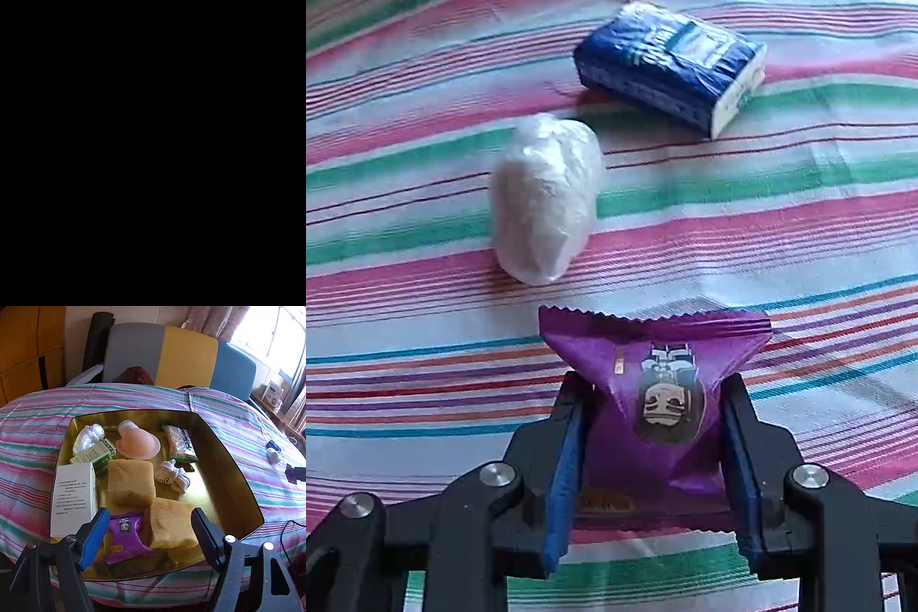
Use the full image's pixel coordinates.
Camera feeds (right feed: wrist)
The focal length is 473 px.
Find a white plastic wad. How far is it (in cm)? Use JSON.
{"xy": [542, 195], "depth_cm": 14.9}
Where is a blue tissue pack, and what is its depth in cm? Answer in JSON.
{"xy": [668, 66], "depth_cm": 18.5}
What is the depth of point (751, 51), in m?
0.192
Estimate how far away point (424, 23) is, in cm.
24.4
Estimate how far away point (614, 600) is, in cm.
11.7
